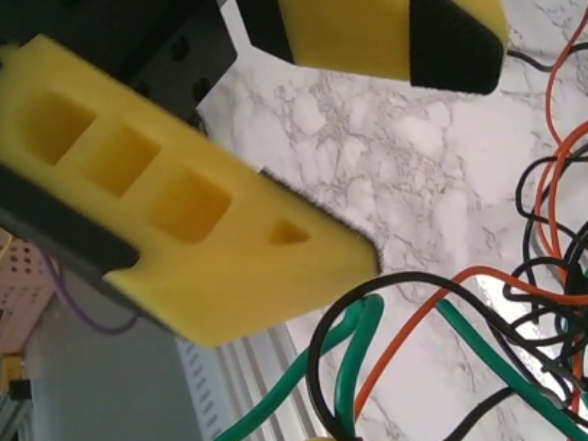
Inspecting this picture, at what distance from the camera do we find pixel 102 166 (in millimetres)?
91

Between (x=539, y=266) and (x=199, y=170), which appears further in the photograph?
(x=539, y=266)

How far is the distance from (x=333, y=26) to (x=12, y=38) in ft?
0.209

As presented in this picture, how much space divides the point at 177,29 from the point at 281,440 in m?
0.283

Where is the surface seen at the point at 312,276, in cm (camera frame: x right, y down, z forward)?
(0.3, 0.9, 8.9)

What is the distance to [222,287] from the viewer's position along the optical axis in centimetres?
8.5

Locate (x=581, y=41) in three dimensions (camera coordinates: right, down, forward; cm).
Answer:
(12.3, -7.6, 23.7)

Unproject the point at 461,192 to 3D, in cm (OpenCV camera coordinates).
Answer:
(8.2, -1.4, 27.6)

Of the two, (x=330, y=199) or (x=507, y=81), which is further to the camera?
(x=330, y=199)

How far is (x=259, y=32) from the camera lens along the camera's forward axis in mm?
151

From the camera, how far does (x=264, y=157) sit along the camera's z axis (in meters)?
0.418

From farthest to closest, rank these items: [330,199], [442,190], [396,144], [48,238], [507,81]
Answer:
1. [330,199]
2. [396,144]
3. [442,190]
4. [507,81]
5. [48,238]

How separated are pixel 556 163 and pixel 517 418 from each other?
110 mm

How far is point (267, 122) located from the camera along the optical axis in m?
0.421

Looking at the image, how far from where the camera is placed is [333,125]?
0.361 meters

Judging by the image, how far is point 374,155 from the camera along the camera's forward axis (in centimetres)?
32.8

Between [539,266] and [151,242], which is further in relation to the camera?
[539,266]

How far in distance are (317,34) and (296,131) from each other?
25.7cm

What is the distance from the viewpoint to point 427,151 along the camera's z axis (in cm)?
29.7

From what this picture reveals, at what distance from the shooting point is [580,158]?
8.98 inches

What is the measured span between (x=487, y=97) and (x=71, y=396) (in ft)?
1.935

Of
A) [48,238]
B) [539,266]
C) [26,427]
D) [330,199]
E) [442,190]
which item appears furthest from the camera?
[26,427]

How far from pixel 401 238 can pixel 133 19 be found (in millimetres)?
203
